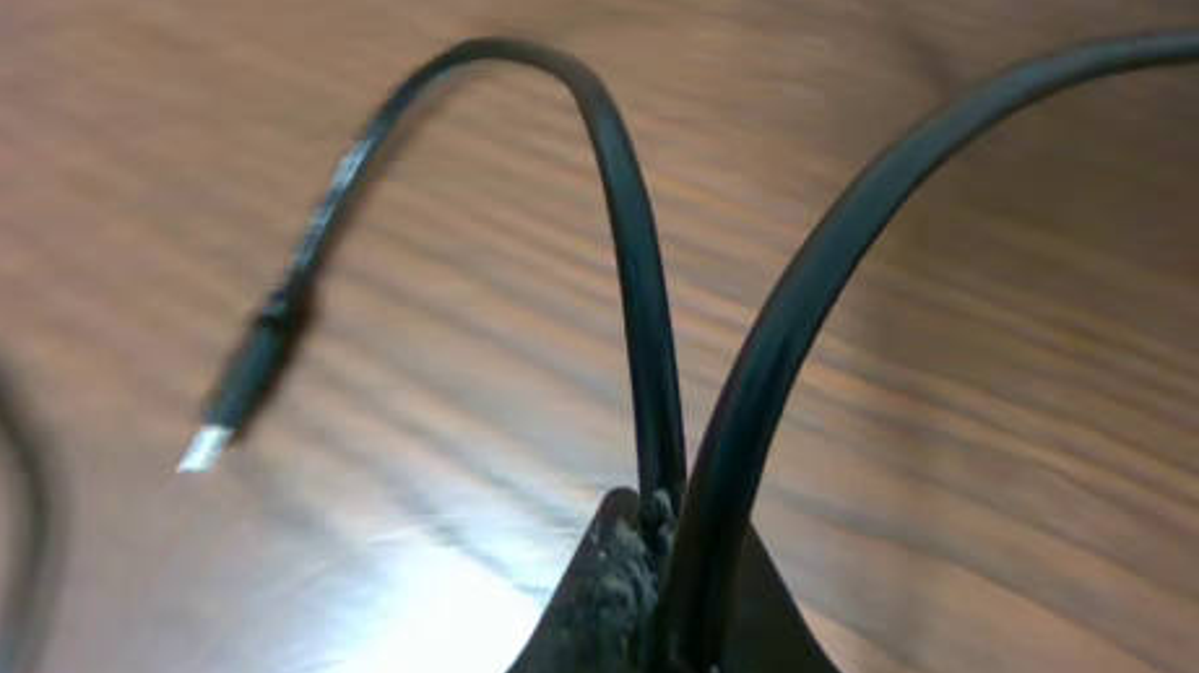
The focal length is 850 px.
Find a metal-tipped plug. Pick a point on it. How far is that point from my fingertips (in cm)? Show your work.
Where the fingertips would meet: pixel (648, 581), depth ≈ 9.5 cm
Metal-tipped plug: pixel (261, 357), depth ≈ 20.9 cm
Ahead = object depth - fingertip depth = 20.9 - 9.5 = 11.4 cm
Right of the fingertips ≈ -9.7 cm
Down from the fingertips ≈ -1.4 cm
Total distance = sqrt(ahead^2 + right^2 + down^2) = sqrt(11.4^2 + (-9.7)^2 + (-1.4)^2) = 15.0 cm
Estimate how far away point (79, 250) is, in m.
0.219
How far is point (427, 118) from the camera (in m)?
0.208
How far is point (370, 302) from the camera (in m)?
0.207
